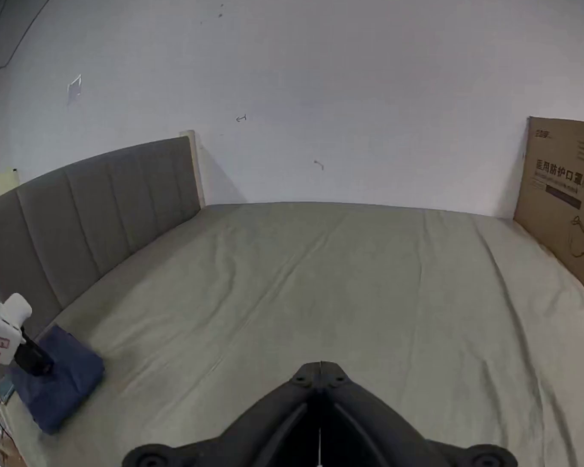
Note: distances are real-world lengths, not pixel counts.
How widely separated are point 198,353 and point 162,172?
0.783m

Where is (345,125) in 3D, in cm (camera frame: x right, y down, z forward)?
(20.2, -43.4, 89.9)

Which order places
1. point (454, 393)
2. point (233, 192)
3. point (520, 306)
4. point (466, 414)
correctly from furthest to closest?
point (233, 192), point (520, 306), point (454, 393), point (466, 414)

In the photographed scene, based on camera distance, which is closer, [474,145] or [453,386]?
[453,386]

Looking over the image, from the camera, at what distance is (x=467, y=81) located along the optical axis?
26.72 inches

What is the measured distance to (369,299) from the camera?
42.5cm

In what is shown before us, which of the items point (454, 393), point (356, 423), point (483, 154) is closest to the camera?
point (356, 423)

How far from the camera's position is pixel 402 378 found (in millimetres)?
262

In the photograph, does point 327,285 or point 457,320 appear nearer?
point 457,320

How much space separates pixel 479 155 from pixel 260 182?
3.155 feet

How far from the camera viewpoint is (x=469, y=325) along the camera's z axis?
32.3 centimetres

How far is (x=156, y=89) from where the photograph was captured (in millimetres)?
1016

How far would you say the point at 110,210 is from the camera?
25.49 inches

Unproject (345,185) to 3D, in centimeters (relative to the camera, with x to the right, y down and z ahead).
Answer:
(22.1, -20.2, 99.4)

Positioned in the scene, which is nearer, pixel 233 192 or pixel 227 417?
pixel 227 417

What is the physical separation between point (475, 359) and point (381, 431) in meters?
0.348

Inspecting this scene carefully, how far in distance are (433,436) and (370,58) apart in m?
1.098

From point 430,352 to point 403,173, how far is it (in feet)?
2.585

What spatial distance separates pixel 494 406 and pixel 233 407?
34.7cm

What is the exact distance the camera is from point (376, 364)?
0.960 ft

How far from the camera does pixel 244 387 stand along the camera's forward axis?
0.915ft

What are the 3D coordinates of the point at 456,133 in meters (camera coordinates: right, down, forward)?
(0.638, -0.427, 0.778)

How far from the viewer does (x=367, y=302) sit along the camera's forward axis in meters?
0.420
